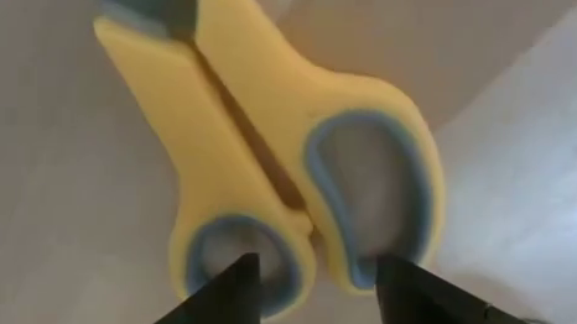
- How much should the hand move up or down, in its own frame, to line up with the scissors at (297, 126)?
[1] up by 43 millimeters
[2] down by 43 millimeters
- 1
